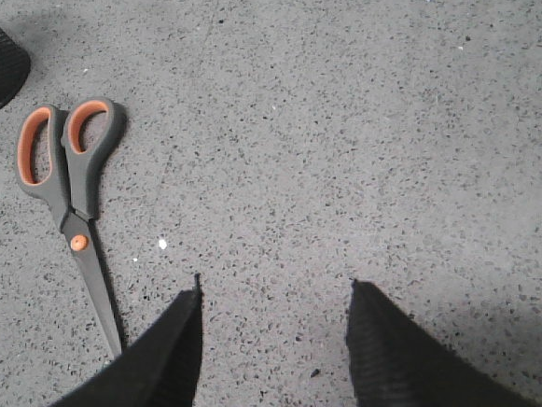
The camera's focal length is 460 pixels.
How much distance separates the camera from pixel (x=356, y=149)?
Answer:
26.7 centimeters, roughly.
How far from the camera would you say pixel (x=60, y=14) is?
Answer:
I'd estimate 40.2 centimeters.
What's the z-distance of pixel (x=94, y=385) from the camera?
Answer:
7.5 centimeters or so.
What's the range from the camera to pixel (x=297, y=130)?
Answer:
Maybe 28.4 centimeters.
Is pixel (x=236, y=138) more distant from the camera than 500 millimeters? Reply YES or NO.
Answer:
NO
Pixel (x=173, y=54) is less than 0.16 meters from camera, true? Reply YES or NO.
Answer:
NO
